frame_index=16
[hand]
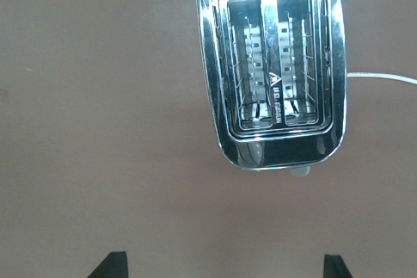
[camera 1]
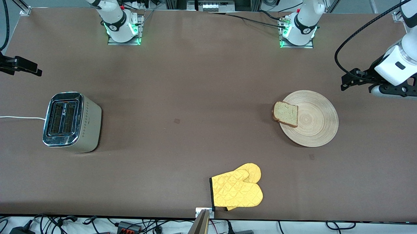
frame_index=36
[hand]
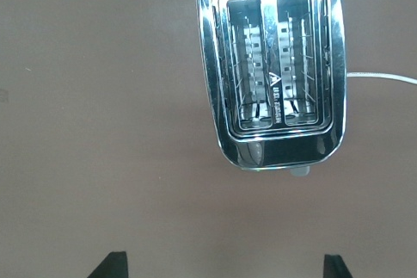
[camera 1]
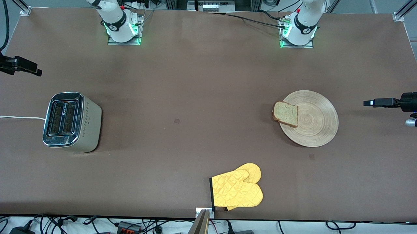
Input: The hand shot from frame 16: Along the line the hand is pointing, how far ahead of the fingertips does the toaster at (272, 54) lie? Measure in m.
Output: 0.227
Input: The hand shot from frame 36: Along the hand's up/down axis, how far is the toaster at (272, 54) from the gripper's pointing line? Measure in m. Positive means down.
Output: -0.132
